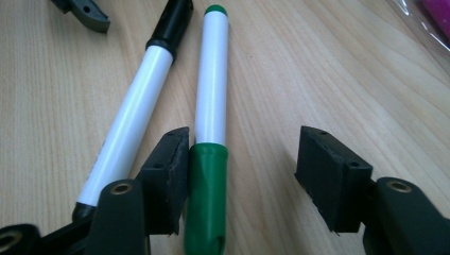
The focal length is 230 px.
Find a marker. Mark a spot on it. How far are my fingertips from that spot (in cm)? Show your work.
Where the fingertips would meet: pixel (242, 145), depth ≈ 11.2 cm
Marker: pixel (113, 165), depth ≈ 9.6 cm
Ahead = object depth - fingertip depth = 9.6 - 11.2 = -1.6 cm
Right of the fingertips ≈ -5.5 cm
Down from the fingertips ≈ 0.7 cm
Straight-line distance = √(ahead² + right² + down²) = √((-1.6)² + (-5.5)² + 0.7²) = 5.8 cm
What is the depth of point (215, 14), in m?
0.13
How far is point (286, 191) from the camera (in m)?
0.10
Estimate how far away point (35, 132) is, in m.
0.12
